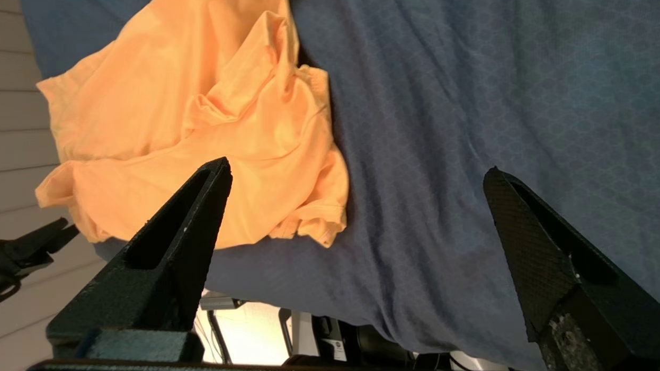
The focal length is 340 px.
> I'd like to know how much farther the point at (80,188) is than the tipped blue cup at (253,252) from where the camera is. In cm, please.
Tipped blue cup not visible.
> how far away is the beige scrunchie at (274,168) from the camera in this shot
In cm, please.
Beige scrunchie not found.
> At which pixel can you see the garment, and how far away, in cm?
(199,125), 35.8 centimeters
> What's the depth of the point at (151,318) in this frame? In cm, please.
6.8 centimeters.
